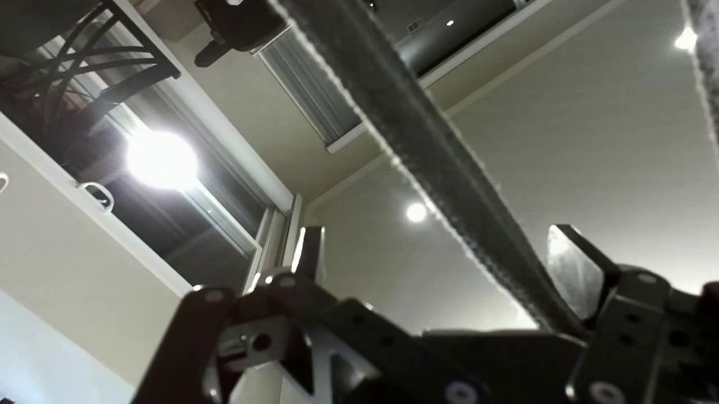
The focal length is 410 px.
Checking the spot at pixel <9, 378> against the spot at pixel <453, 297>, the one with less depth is the spot at pixel <9, 378>.
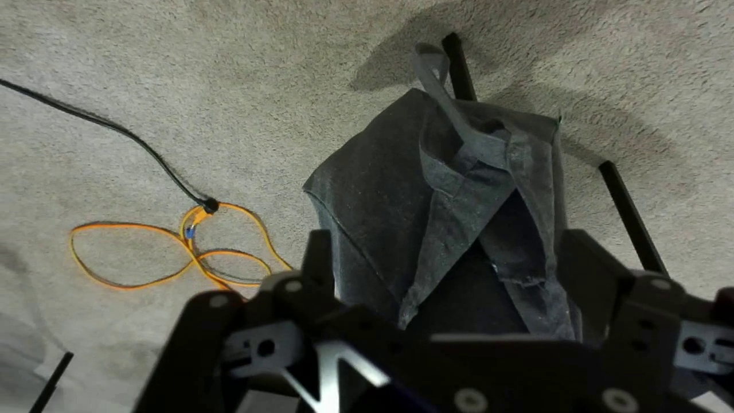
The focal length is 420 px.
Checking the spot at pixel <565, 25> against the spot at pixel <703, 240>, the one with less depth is the spot at pixel <565, 25>.
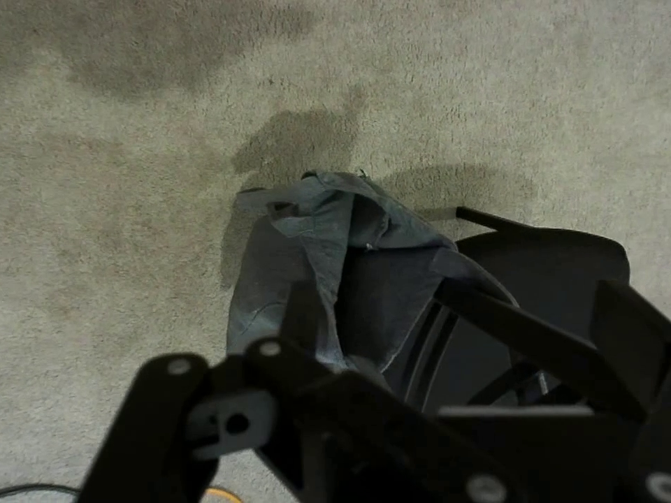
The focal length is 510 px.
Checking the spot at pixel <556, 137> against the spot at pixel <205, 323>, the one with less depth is the spot at pixel <205, 323>.
